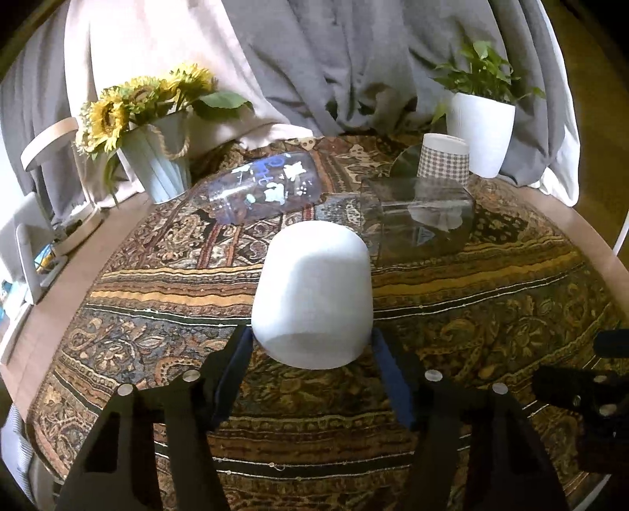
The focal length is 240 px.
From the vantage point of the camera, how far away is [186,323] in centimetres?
17.4

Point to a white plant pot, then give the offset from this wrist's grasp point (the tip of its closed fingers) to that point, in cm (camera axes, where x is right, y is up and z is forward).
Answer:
(481,134), offset (28.6, 25.7, 15.4)

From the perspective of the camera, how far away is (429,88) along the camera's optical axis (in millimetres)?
387

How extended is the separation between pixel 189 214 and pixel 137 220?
0.492 ft

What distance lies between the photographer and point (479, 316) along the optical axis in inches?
5.73

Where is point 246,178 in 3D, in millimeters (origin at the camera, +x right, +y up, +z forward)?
(-69, 93, 238)

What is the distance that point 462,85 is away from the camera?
25.1 centimetres

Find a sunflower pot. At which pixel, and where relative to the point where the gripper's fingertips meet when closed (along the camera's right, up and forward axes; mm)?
(157, 161), offset (-278, 224, 210)

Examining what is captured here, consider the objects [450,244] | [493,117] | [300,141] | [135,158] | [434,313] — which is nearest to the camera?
[434,313]

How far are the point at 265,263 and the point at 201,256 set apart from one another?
14.6 centimetres

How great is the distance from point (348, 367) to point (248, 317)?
0.271 feet

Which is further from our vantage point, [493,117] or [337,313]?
[493,117]

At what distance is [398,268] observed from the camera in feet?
0.635

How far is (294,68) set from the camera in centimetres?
34.6

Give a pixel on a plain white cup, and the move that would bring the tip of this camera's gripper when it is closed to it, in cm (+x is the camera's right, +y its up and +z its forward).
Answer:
(312,293), offset (0.1, 2.3, -2.3)

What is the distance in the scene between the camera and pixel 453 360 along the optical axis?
0.412 feet

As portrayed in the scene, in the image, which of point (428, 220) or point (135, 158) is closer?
point (428, 220)

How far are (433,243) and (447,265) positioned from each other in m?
0.027

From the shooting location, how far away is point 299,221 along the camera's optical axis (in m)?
0.270

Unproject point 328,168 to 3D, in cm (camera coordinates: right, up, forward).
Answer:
(3.0, 17.2, 39.8)

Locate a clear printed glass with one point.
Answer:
(265, 189)
